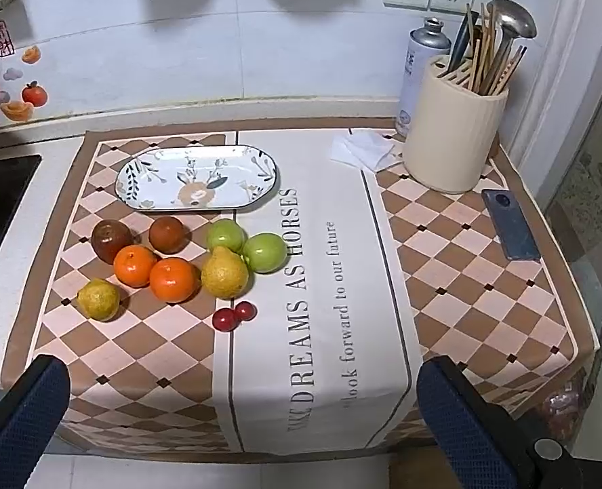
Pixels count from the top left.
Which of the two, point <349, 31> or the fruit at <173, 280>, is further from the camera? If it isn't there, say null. The more distant is point <349, 31>.
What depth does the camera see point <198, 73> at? Its depth is about 746 mm.
